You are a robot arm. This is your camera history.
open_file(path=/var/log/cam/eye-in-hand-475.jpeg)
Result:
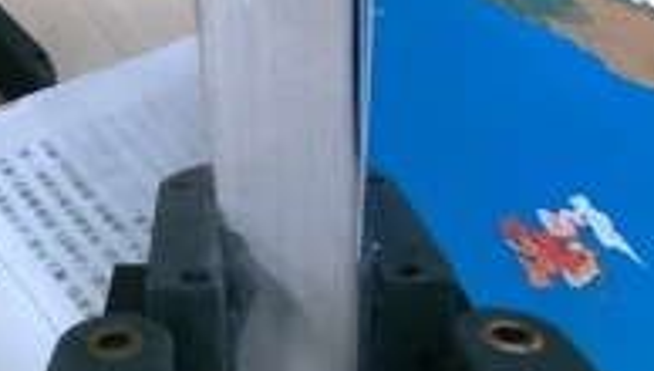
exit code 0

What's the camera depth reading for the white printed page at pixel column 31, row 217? 6.7 inches.
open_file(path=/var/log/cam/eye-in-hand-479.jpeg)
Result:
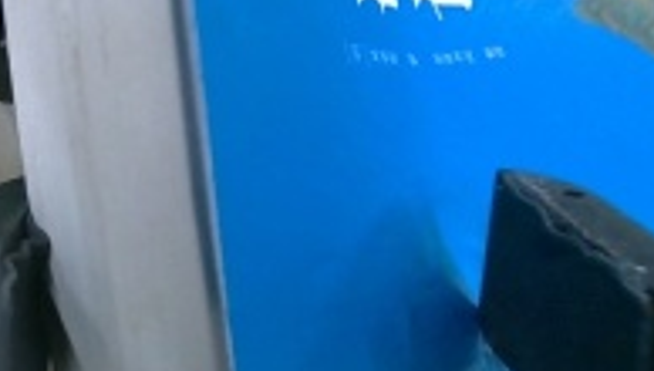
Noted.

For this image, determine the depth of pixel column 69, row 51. 2.9 inches.
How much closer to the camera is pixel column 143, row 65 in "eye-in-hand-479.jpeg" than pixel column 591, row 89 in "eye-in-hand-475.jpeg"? 7.9 inches.
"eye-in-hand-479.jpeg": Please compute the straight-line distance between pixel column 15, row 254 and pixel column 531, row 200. 2.5 inches.
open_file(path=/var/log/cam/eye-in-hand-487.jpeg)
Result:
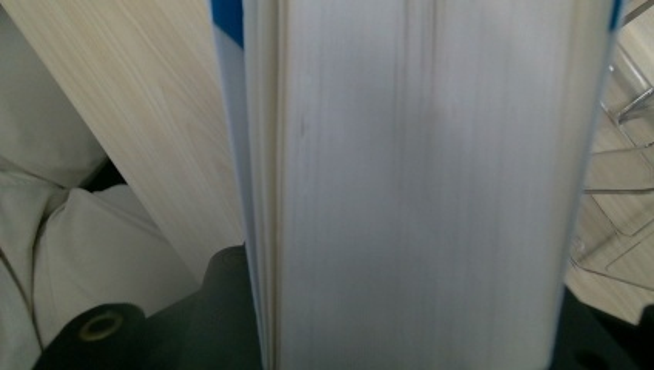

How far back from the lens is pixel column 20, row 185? 14.1 inches.
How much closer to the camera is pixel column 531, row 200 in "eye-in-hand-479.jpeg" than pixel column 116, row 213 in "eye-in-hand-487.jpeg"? 10.7 inches.
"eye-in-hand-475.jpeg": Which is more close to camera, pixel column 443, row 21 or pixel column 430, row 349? Pixel column 430, row 349.
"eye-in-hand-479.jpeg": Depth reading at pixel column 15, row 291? 2.8 inches.
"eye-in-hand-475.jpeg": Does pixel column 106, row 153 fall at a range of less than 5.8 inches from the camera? No.
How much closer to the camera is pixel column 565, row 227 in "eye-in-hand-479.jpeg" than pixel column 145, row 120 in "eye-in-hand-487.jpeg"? 7.6 inches.
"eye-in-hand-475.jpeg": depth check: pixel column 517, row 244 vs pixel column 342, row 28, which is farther Pixel column 517, row 244.
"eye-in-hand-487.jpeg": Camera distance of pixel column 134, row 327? 2.5 inches.
